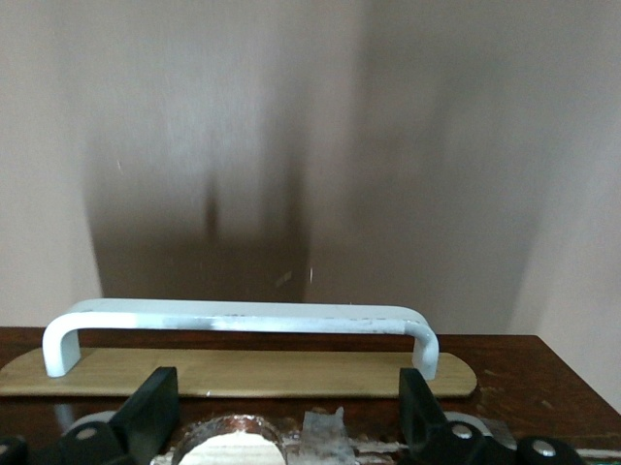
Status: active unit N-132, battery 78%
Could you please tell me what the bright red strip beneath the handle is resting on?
The strip is actually a light wood colour, not bright red, and it rests on a dark brown wooden surface.
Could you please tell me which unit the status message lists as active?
Unit N-132
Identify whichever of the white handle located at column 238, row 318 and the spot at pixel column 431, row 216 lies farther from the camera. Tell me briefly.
Looks like the spot at pixel column 431, row 216.
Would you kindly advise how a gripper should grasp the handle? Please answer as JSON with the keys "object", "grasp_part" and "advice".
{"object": "pale arched handle", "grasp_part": "middle of the horizontal bar", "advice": "Close the fingers gently around the bar from its front and back sides, and check the grip before pulling, as the handle may be fixed to the strip."}
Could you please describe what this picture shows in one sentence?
A pale, arched handle sits on a light wooden strip with rounded ends, on a dark brown wooden surface in front of a plain greyish wall, with black gripper fingers at the bottom edge.
